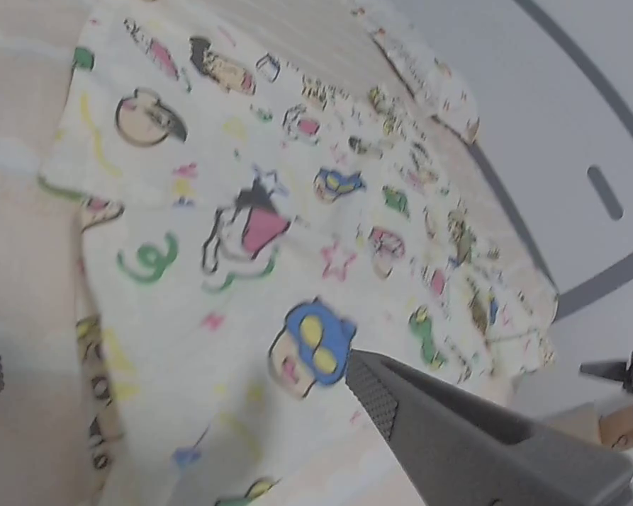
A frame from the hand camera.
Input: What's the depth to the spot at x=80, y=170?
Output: ~4.8 in
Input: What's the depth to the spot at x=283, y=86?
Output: ~12.3 in
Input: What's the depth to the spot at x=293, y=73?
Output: ~13.4 in
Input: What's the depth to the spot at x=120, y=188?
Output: ~5.1 in
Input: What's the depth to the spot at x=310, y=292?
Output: ~6.9 in
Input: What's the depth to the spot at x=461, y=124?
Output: ~41.0 in
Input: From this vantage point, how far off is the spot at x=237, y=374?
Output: ~5.1 in
